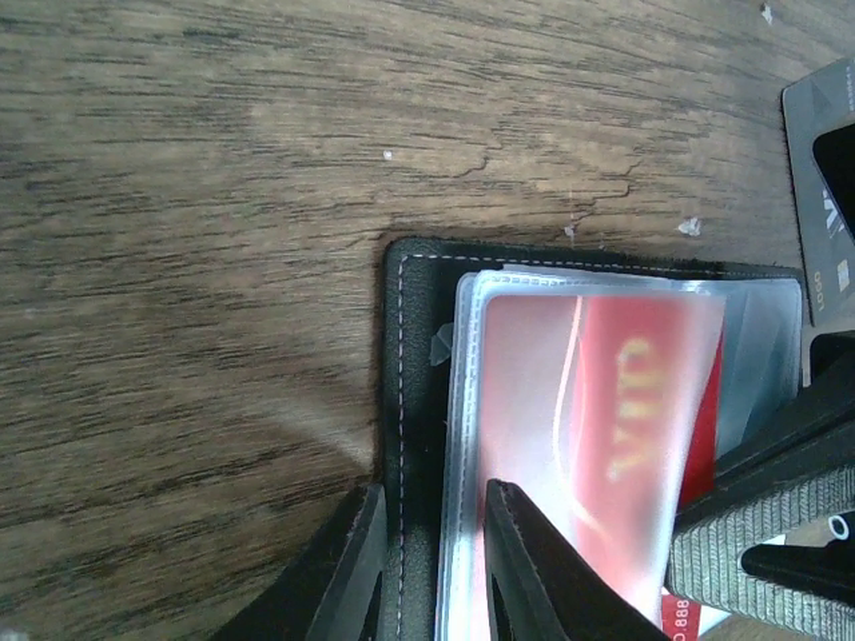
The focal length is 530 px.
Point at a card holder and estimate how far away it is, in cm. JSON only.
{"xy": [422, 267], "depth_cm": 9.6}
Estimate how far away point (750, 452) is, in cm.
11.6
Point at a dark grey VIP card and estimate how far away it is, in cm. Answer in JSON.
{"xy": [820, 100], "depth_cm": 17.9}
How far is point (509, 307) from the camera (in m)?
0.096
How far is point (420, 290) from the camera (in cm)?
9.6
